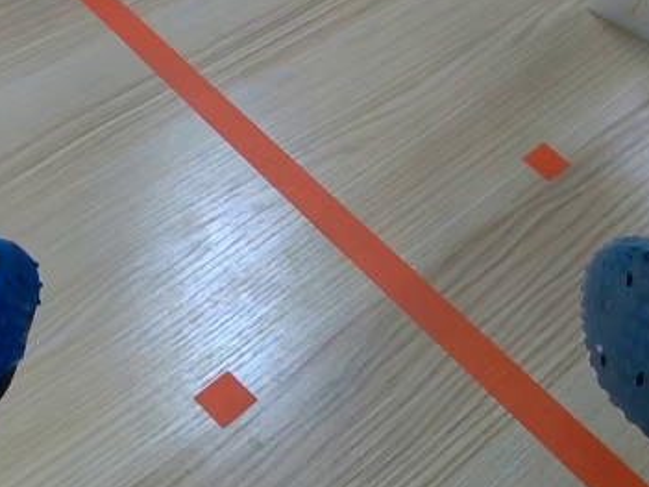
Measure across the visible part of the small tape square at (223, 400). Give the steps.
True size ≈ 1.9 cm
Edge pixels: (209, 415), (241, 384)
Size in pixels = sqrt((241 - 209)^2 + (415 - 384)^2) = 45 px
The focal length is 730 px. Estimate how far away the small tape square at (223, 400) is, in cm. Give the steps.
Distance from the camera = focal length * true size / size in pixels = 730 * 1.9 / 45 = 30.8 cm
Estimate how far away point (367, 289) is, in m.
0.347
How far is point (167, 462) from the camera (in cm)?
30.3
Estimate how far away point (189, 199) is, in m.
0.381
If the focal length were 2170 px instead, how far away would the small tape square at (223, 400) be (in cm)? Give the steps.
Distance from the camera = focal length * true size / size in pixels = 2170 * 1.9 / 45 = 91.6 cm
